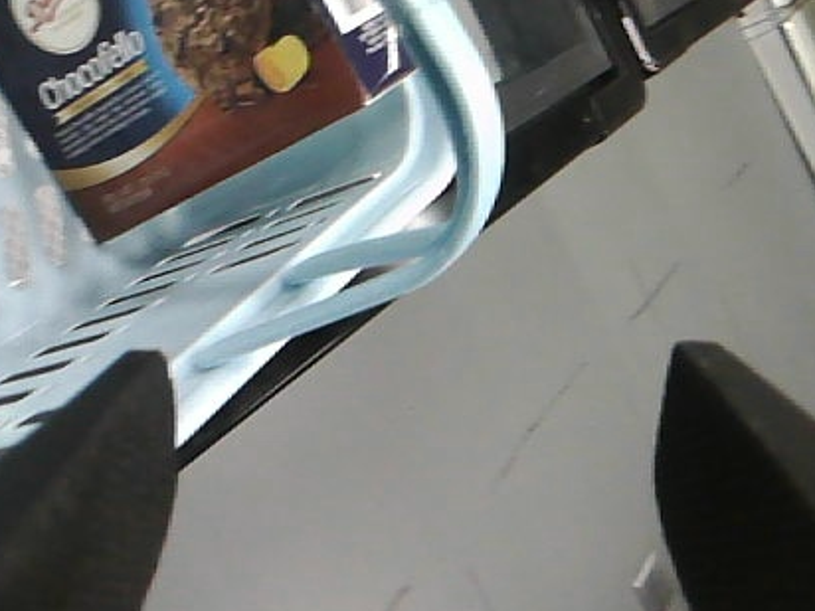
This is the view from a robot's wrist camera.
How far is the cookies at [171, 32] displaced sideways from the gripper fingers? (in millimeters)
left 85 millimeters

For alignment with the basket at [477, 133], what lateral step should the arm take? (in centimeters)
right 1.2 centimeters

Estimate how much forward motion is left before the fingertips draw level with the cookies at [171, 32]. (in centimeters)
24.1 centimeters

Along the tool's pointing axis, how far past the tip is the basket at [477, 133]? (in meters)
0.083 meters

